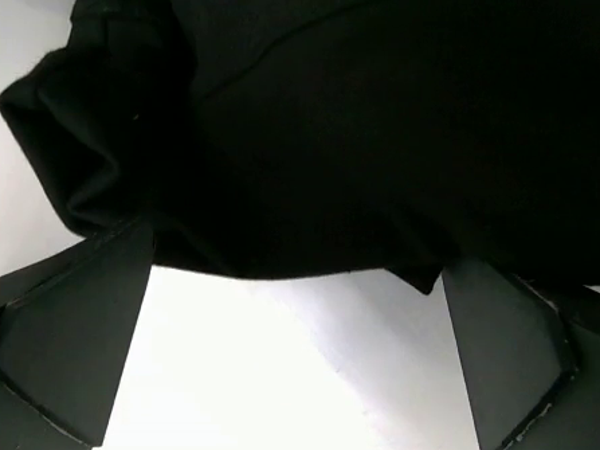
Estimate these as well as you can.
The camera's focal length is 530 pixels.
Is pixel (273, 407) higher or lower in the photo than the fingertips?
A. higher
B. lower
B.
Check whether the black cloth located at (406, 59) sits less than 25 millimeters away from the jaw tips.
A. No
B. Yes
A.
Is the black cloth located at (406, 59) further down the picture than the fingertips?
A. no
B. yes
A.
